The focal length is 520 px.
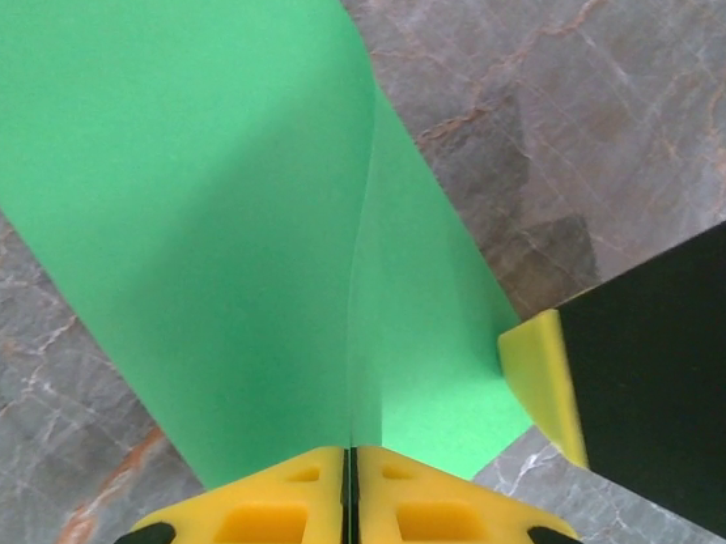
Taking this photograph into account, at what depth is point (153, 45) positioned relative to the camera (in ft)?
0.401

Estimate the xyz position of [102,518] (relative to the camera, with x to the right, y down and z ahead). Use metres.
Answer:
(-0.060, 0.057, 0.115)

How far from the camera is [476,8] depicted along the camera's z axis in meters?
0.150

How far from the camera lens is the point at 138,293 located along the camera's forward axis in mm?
119

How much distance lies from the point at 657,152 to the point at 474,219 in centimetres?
7.1

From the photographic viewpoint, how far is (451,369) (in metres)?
0.143

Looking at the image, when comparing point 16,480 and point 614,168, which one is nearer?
point 16,480

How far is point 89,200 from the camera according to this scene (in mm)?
116

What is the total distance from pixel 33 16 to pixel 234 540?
0.120 m

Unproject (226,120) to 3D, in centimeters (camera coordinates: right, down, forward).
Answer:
(-3.4, -3.8, 12.7)

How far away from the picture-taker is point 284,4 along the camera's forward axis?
5.22 inches

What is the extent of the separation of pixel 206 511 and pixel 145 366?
0.062 meters

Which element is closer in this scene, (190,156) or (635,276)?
(635,276)

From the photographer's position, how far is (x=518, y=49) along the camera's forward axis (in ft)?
0.505

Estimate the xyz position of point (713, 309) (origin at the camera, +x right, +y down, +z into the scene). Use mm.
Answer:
(58, 6, 87)

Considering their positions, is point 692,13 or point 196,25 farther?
point 692,13

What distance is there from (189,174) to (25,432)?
0.069 meters

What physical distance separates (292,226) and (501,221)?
0.061 metres

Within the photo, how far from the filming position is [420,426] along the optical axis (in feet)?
0.456

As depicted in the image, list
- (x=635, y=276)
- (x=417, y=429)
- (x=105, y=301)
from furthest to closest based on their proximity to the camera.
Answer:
(x=417, y=429) → (x=105, y=301) → (x=635, y=276)

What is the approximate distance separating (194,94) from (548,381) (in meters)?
0.107

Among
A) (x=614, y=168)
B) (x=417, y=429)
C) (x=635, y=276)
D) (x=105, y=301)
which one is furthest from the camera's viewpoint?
(x=614, y=168)

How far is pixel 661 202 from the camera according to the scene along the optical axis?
0.552 feet
